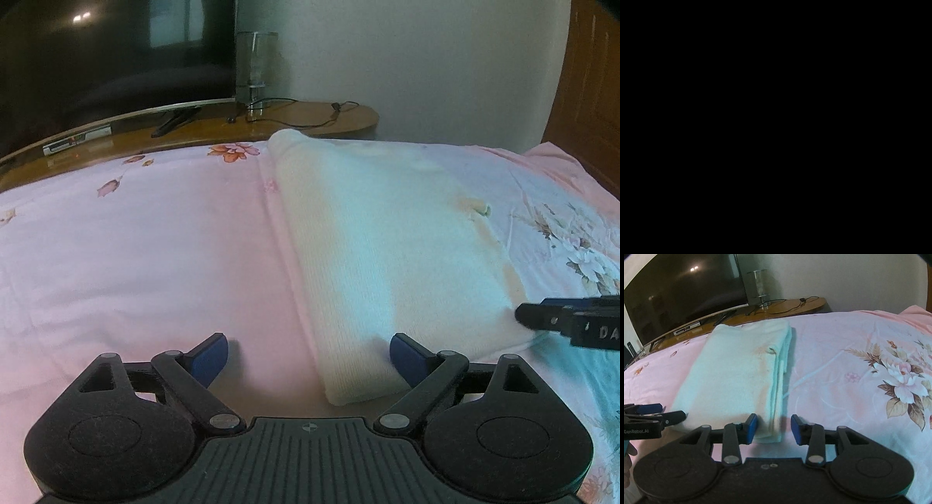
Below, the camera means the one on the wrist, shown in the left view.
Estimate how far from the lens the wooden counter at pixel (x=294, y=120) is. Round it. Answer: Around 0.74 meters.
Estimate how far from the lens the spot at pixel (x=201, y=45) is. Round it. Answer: Around 0.55 meters.
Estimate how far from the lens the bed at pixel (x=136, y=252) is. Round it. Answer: Around 0.19 meters.
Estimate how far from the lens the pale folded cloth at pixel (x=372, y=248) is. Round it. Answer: Around 0.18 meters.
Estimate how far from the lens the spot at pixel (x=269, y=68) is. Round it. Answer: Around 0.77 meters.
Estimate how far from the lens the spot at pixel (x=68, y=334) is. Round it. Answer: Around 0.14 meters.
